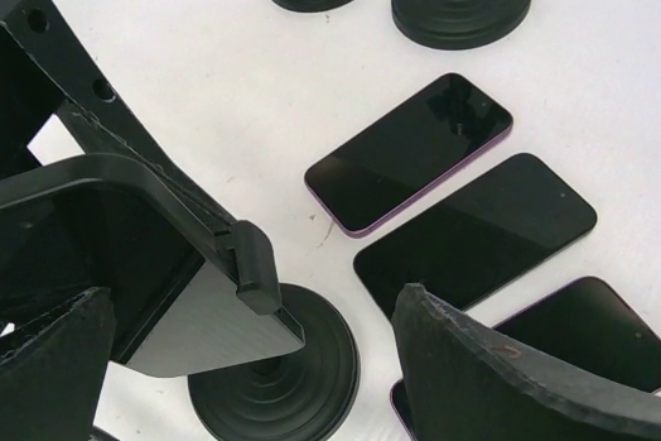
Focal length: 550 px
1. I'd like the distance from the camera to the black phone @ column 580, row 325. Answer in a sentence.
The photo places the black phone @ column 580, row 325 at a depth of 315 mm.
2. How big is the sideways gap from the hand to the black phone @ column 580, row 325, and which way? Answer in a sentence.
The arm's lateral step to align the jaws with the black phone @ column 580, row 325 is 187 mm to the right.
